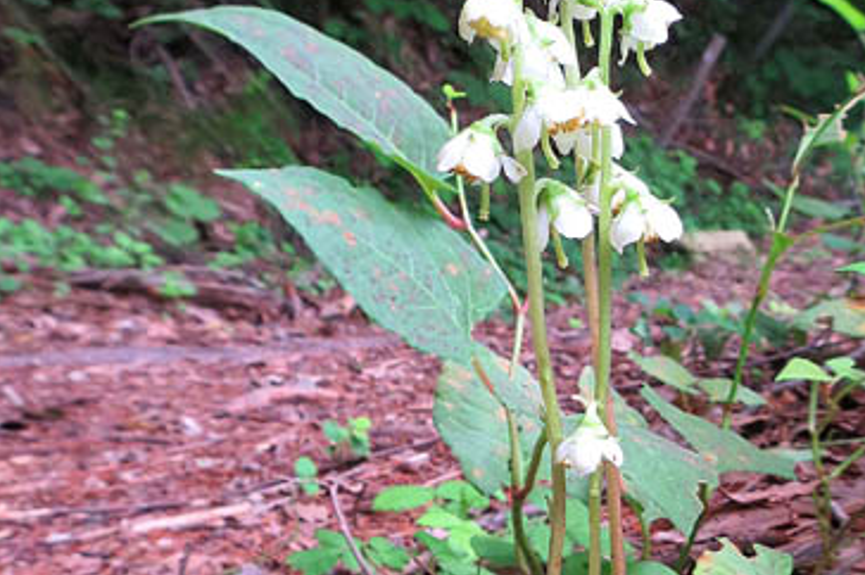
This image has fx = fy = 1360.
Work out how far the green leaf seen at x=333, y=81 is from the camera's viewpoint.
10.4 inches
